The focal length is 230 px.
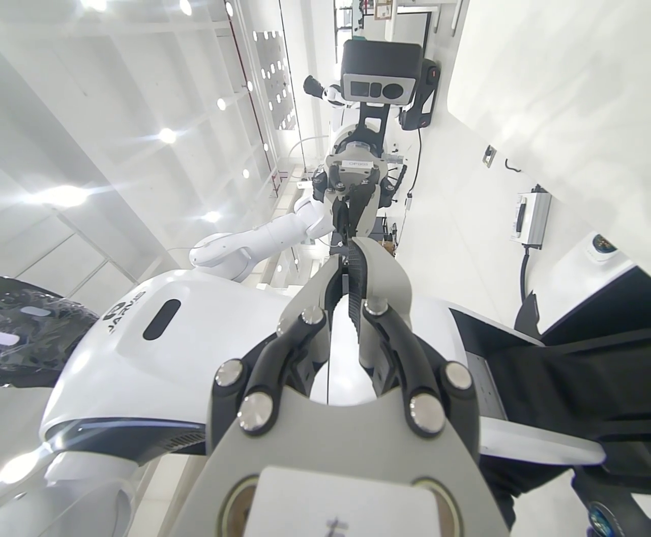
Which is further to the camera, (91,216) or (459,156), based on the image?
(91,216)

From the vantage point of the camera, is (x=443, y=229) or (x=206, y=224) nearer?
(x=443, y=229)

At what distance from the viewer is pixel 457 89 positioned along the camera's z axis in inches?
19.66

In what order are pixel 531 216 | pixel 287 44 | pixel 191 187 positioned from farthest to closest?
pixel 287 44 → pixel 191 187 → pixel 531 216

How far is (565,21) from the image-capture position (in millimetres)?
239

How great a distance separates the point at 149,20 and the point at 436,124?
576.5cm

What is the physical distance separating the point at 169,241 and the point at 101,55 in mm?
3235

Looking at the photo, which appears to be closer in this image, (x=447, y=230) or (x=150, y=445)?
(x=150, y=445)

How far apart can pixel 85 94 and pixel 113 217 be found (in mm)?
1972

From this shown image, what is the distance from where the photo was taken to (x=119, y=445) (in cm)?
30.0

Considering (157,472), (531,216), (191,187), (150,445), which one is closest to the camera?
(150,445)

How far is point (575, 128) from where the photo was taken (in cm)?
22.7

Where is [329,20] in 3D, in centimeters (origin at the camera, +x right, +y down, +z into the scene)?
(-37.8, -549.3, 540.4)

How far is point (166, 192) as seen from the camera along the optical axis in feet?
15.652

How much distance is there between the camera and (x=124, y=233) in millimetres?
4461

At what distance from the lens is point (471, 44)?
44.1cm

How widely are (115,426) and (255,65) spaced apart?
27.297 ft

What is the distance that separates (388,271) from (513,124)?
360mm

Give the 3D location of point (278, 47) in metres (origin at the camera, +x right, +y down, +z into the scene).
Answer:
(-1.766, -5.402, 6.000)

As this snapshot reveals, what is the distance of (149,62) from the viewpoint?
4.298 meters

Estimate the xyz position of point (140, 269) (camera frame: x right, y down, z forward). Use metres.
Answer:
(-4.284, 0.391, 4.733)

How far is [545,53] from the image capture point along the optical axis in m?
0.266

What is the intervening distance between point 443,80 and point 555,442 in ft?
9.462
